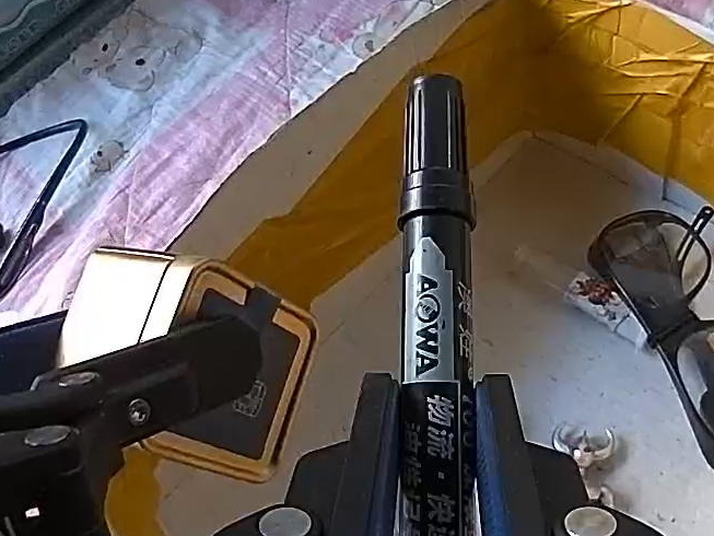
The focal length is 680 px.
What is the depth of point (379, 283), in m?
0.340
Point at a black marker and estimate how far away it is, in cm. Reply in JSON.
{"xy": [435, 468], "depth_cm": 11.0}
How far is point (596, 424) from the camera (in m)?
0.271
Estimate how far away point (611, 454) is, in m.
0.261
